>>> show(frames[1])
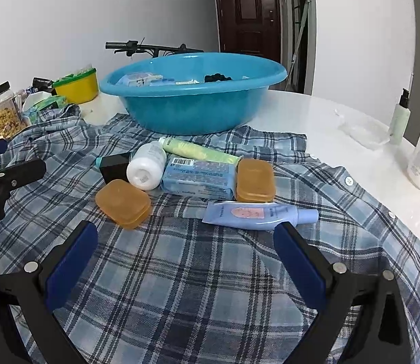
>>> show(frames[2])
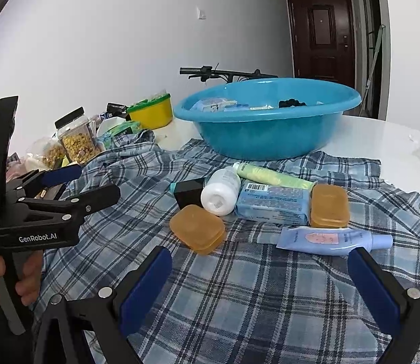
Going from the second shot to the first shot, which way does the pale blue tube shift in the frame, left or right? Left.
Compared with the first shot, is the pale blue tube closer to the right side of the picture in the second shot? Yes.
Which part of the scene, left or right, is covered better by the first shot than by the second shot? Right.
